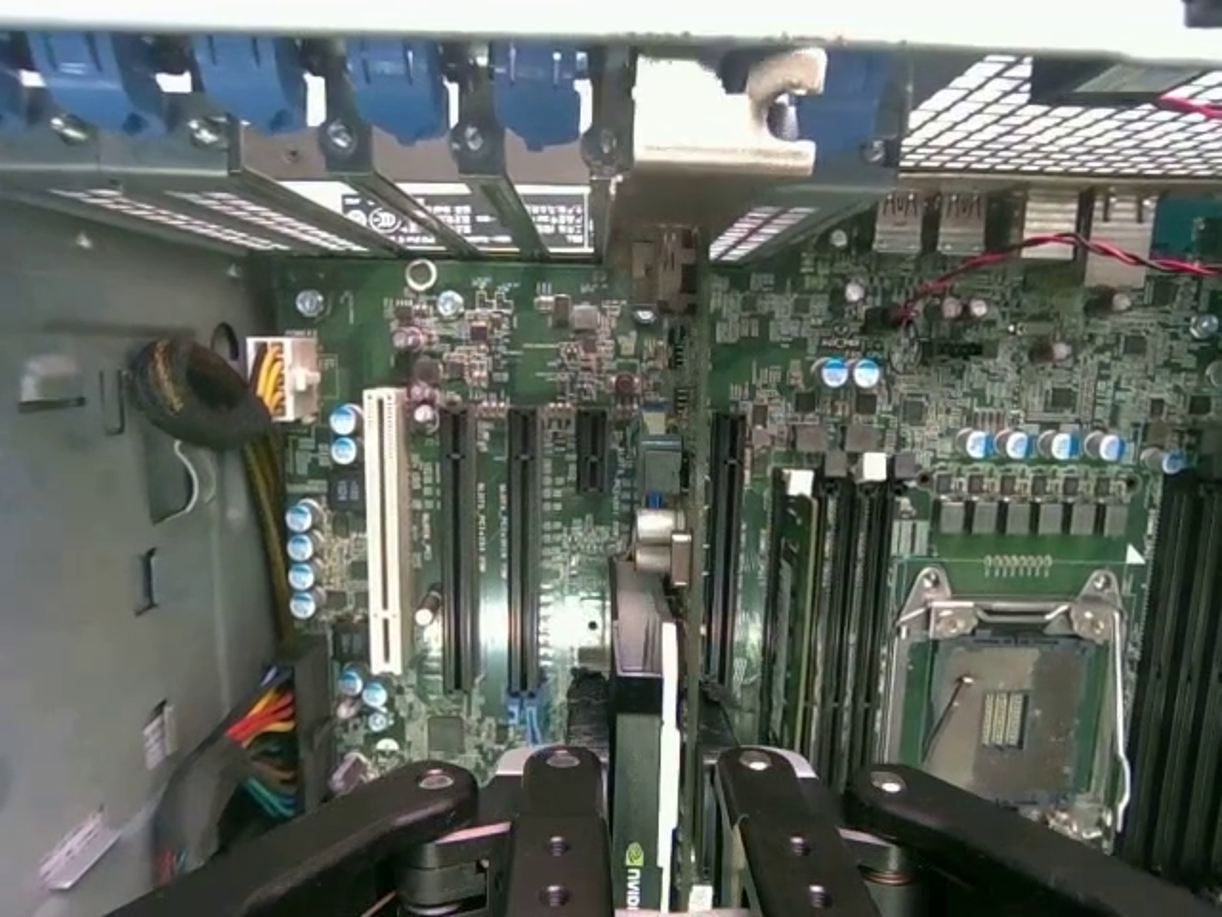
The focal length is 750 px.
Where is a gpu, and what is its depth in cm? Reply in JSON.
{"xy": [646, 650], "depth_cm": 13.5}
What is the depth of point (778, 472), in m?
0.232
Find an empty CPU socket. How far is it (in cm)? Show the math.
Position in the image: (1003, 698)
Endpoints: (891, 679), (1116, 692)
Span in the image = sqrt((1116 - 891)**2 + (692 - 679)**2) = 225 px
True span ~ 7.5 cm
Distance = focal length * true span / span in the image = 750 * 7.5 / 225 = 25.0 cm
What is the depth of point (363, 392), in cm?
22.7
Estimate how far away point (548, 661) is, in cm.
24.0
